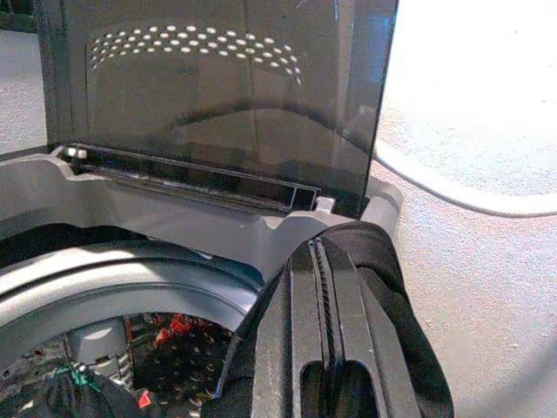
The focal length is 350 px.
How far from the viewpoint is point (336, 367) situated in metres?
0.07

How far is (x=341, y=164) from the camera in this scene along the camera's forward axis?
1.066 feet

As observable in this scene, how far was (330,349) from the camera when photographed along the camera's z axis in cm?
7.2

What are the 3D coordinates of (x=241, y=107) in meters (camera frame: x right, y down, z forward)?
(-0.037, -0.101, 0.361)

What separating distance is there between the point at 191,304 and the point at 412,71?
0.42 metres

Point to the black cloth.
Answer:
(392,288)

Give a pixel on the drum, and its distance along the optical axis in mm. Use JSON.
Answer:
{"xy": [157, 349], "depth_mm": 612}

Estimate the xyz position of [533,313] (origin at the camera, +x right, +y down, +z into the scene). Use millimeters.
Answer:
(343, 144, 464)

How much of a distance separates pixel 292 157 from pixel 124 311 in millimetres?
325

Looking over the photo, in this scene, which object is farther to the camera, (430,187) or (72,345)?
(72,345)

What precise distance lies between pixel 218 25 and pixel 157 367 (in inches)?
21.97

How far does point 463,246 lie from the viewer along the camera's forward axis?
1.544ft

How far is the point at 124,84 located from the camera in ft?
1.34

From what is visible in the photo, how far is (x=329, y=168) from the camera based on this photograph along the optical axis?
1.084 ft

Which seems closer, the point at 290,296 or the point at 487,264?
the point at 290,296

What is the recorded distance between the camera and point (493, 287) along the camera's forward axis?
47.3 cm

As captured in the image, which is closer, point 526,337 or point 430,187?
point 430,187

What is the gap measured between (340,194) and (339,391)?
10.66 inches

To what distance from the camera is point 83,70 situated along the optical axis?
420mm
